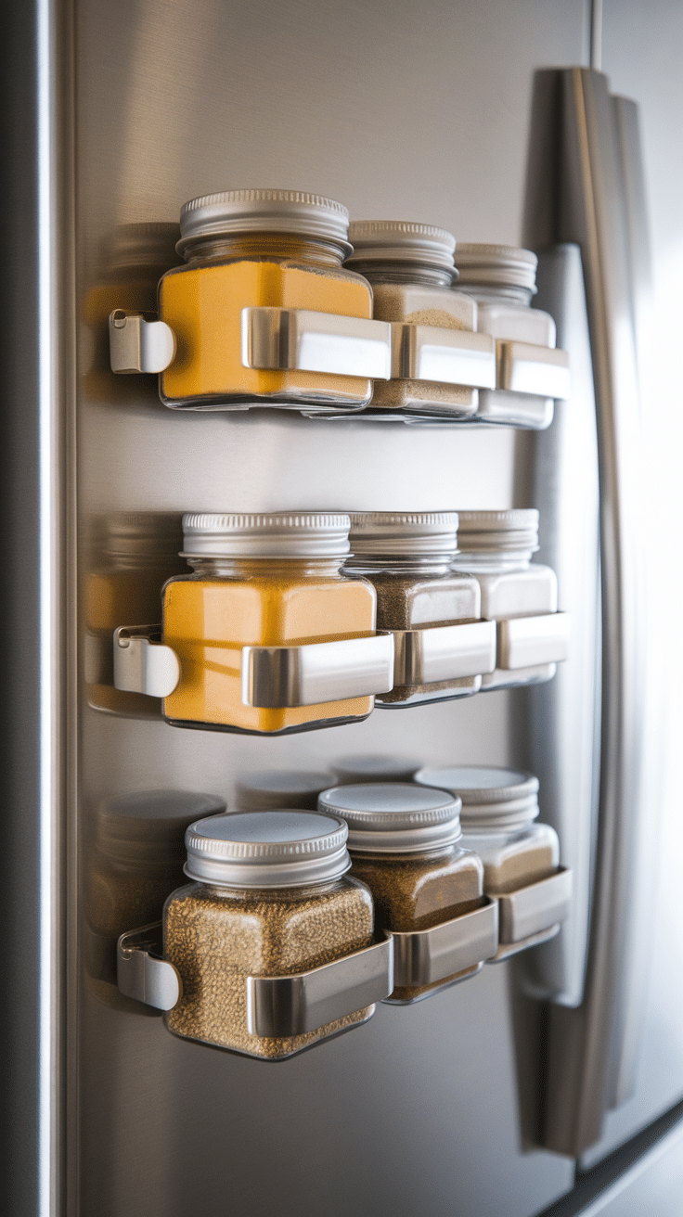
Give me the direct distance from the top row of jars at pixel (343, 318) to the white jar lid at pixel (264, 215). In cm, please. 3.8
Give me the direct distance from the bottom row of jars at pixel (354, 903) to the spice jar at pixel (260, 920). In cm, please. 3.9
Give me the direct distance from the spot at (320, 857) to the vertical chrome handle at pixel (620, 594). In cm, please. 21.2
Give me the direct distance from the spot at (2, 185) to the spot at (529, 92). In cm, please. 24.3
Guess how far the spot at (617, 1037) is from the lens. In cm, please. 70.4
